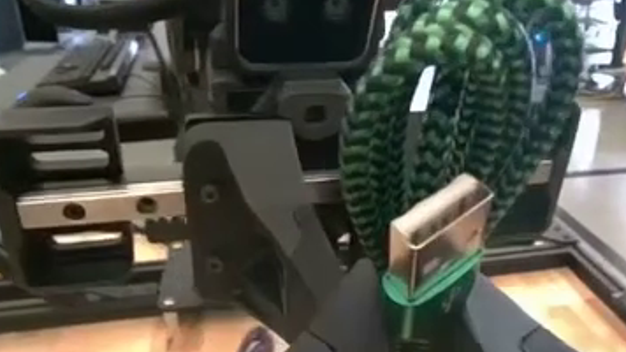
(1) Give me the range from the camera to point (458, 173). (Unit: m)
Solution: about 0.087 m
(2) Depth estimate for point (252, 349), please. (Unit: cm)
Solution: about 47.0 cm
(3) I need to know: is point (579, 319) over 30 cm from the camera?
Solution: yes
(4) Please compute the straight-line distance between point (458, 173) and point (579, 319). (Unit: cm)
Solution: about 51.0 cm
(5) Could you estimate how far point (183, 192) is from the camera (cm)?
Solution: about 16.0 cm
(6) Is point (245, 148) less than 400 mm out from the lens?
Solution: yes
